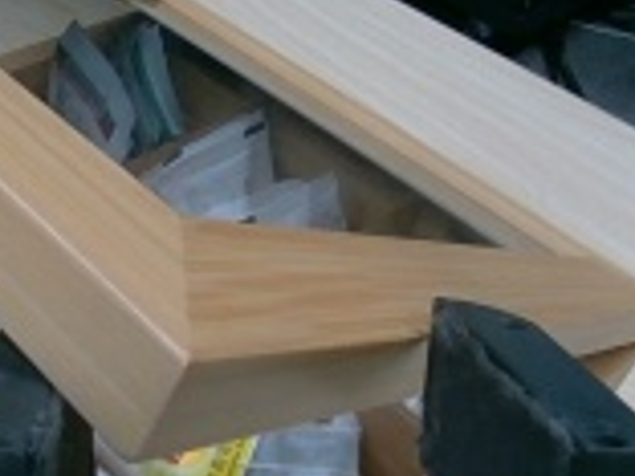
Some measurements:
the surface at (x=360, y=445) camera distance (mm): 242
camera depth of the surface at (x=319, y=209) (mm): 309
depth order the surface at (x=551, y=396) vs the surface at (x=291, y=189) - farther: surface at (x=291, y=189)
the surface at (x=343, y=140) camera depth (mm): 311
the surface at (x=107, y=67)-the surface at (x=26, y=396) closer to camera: surface at (x=26, y=396)
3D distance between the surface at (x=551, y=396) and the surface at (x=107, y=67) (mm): 249
